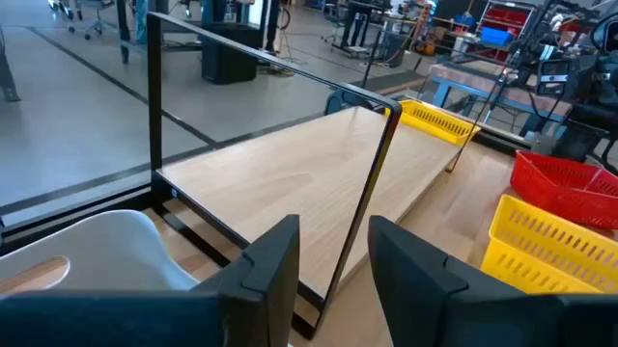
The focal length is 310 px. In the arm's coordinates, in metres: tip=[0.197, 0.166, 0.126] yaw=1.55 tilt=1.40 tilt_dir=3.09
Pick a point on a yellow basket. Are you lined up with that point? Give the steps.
Yellow basket: at (580, 255)
Going straight down, the gripper lands: below the image
Gap right in the image ≈ 0.311 m
Gap up in the image ≈ 0.165 m
Image right, in the arm's axes = (cos(yaw), sin(yaw)) = (cos(1.55), sin(1.55)) = (0.021, 1.000)
Image up, in the arm's axes = (-sin(yaw), cos(yaw)) = (-1.000, 0.021)
Move = gap right × image right + gap up × image up = 0.311 × (0.021, 1.000) + 0.165 × (-1.000, 0.021) = (-0.158, 0.314) m
New position = tip + move = (0.197, 0.166) + (-0.158, 0.314) = (0.039, 0.480) m
Distance to move = √((-0.158)² + 0.314²) = 0.352 m
Lined up (within 0.02 m)? 0.352 ≥ 0.02, so no
